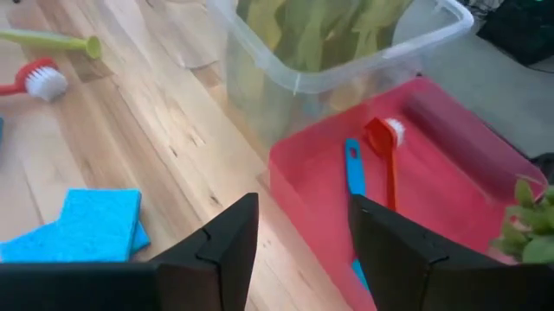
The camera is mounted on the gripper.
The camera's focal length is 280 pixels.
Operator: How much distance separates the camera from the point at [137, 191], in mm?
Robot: 266 millimetres
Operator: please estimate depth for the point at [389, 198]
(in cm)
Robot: 32.4 centimetres
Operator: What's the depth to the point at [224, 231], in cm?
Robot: 7.3 centimetres
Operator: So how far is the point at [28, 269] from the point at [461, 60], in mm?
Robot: 2446 millimetres
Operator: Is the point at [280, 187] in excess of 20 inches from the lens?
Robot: No
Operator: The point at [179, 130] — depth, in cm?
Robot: 34.5 centimetres
